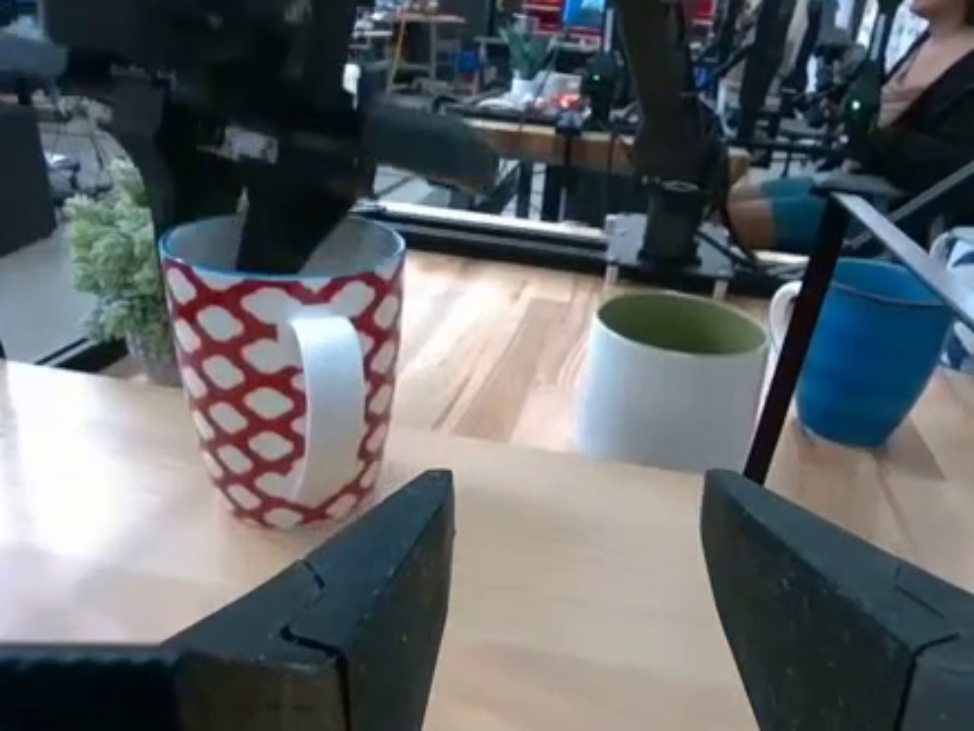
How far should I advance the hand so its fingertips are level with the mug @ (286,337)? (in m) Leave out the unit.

0.120

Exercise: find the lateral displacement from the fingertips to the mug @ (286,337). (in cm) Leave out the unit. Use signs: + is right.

-8.4

